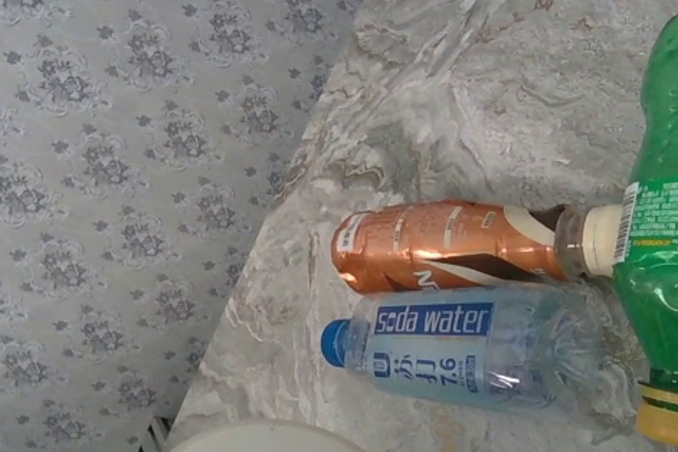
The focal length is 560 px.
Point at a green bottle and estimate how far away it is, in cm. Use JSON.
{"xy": [667, 232], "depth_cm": 19.7}
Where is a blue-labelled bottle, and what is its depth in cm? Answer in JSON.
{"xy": [501, 347], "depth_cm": 24.1}
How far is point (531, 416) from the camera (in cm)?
27.9
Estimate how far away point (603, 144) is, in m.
0.291
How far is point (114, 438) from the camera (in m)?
0.665
